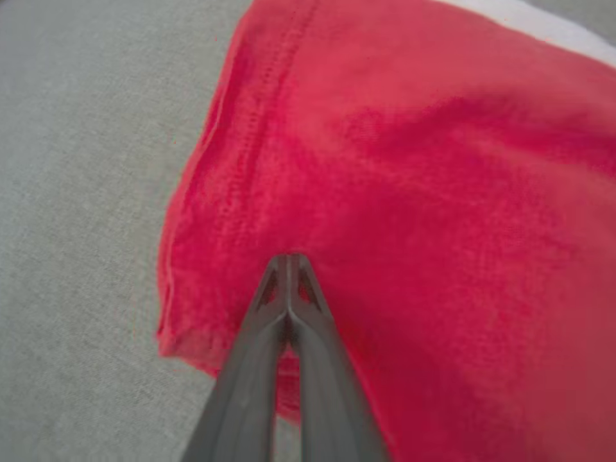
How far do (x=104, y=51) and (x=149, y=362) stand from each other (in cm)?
19.0

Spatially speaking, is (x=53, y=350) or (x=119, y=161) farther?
(x=119, y=161)

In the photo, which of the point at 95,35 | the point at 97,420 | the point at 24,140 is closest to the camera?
the point at 97,420

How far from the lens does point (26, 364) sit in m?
0.137

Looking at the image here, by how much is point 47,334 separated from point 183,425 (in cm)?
8.3

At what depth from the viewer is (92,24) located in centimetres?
20.9

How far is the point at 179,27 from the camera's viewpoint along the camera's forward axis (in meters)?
0.193

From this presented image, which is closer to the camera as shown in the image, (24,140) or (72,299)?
(72,299)

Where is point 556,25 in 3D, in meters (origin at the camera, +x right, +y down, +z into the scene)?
(0.123, -0.102, 0.158)

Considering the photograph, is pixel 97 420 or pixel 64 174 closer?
pixel 97 420

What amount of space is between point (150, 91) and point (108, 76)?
0.117ft

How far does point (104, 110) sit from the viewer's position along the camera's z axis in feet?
0.576

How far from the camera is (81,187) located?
160 millimetres

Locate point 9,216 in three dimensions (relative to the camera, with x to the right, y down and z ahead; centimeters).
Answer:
(-16.4, -0.8, 16.3)

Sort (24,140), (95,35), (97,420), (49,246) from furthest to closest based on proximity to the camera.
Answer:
(95,35) → (24,140) → (49,246) → (97,420)

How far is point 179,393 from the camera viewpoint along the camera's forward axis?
0.395 feet

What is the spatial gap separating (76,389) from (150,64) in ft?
0.578

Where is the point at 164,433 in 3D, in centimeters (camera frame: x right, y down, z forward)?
(-5.8, 8.2, 11.7)

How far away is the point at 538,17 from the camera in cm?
16.2

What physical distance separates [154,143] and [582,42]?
0.706 feet

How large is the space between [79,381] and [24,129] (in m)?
0.155

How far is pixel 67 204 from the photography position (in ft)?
0.518

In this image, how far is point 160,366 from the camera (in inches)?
4.90
